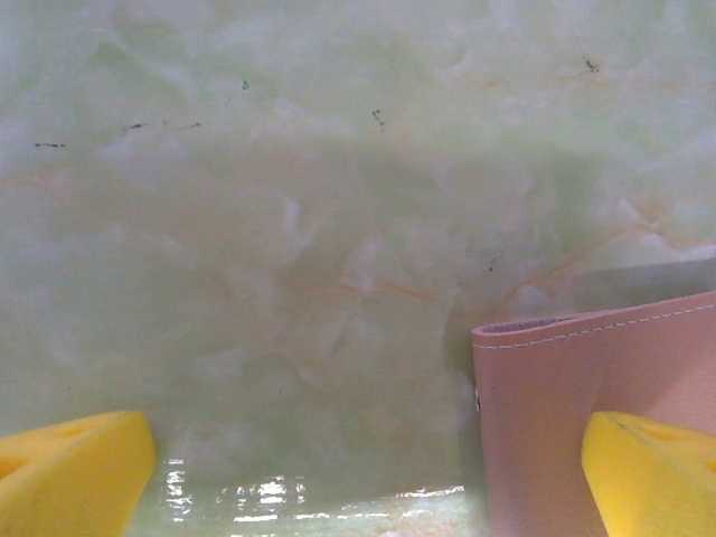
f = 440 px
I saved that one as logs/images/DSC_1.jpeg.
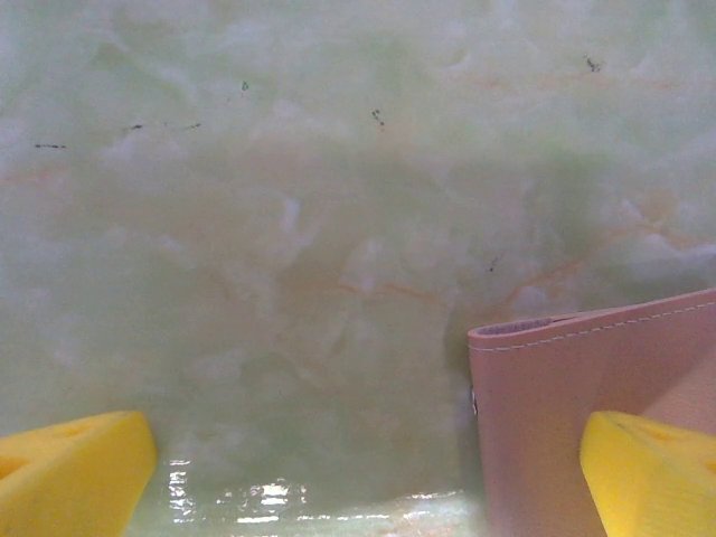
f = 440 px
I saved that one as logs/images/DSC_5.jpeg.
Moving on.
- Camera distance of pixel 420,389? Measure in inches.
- 4.0 in
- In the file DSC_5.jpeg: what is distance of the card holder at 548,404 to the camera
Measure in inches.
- 3.7 in
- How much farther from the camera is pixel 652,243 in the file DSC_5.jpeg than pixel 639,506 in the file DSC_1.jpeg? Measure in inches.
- 1.2 in
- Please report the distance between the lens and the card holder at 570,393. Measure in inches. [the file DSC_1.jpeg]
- 3.7 in
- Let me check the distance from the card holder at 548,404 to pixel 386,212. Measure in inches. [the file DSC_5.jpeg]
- 2.1 in
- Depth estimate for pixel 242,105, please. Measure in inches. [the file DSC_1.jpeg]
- 3.6 in
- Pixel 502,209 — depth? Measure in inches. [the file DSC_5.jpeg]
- 4.0 in
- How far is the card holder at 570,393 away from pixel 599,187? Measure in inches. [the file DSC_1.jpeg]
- 1.9 in
